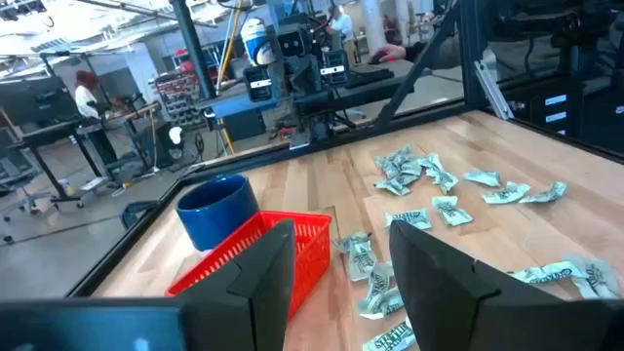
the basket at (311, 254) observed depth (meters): 0.3
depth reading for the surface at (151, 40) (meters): 3.2
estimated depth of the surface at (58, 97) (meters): 3.2
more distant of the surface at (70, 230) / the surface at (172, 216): surface at (70, 230)
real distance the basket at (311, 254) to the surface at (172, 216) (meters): 0.4
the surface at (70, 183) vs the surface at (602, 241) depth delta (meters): 3.1
